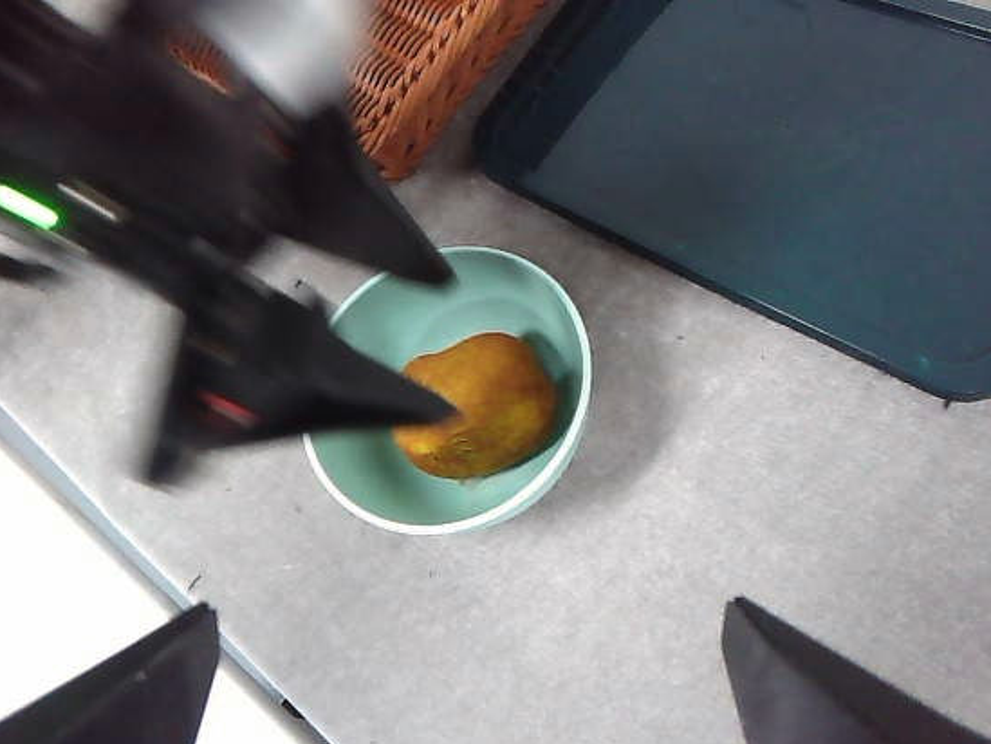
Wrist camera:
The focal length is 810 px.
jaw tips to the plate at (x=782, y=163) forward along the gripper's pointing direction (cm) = 27
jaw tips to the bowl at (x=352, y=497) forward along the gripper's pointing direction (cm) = 19
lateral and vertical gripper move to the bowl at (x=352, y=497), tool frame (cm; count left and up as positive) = (5, -7)
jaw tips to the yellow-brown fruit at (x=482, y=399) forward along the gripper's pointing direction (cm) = 20
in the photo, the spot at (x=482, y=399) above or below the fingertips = above
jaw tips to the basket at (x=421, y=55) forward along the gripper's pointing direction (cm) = 30
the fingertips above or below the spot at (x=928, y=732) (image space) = above
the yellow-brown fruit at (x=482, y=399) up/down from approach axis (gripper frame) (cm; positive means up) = -3
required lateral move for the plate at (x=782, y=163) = right
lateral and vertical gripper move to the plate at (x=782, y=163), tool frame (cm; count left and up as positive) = (-14, 5)
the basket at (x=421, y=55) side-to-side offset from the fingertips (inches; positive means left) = 1
